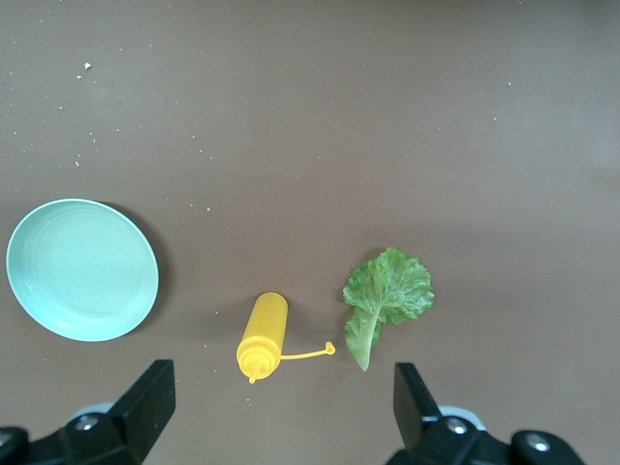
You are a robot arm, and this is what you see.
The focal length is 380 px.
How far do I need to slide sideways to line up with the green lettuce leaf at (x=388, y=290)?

Looks like 0.119 metres to the right.

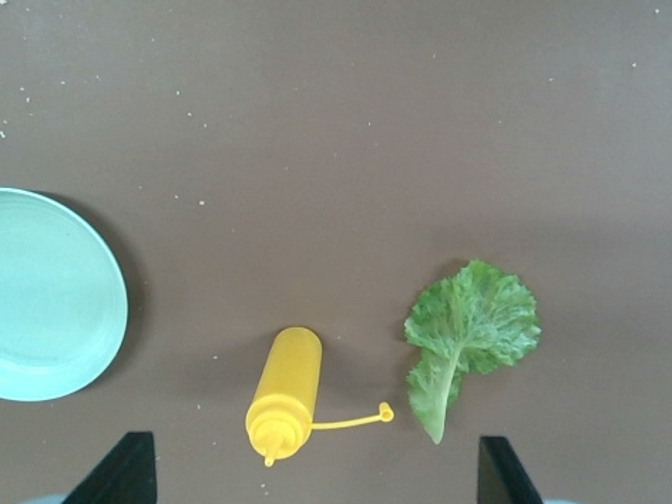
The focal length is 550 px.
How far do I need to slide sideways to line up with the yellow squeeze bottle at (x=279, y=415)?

Looks like 0.041 metres to the left.

